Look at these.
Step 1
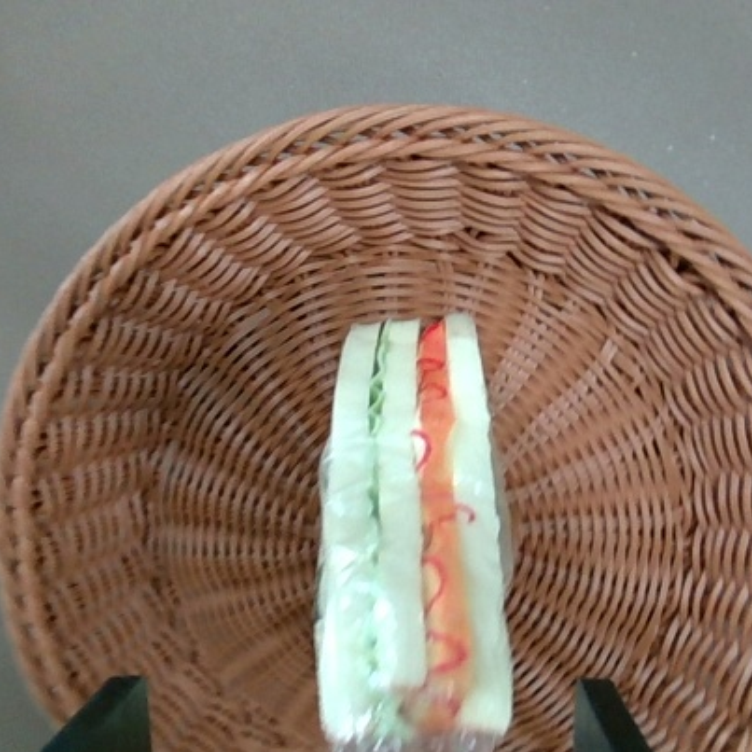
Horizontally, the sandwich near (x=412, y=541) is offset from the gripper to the right.
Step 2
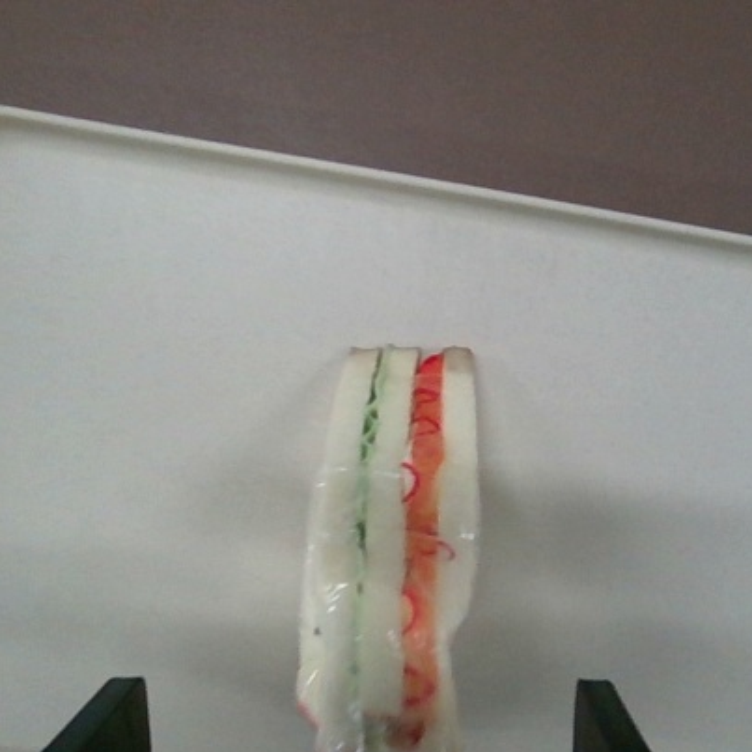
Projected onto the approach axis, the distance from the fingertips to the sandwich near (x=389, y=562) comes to 0.055 metres.
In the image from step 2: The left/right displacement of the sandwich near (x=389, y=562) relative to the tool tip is 0.003 metres right.
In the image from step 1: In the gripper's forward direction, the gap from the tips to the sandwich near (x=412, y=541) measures 0.039 metres.
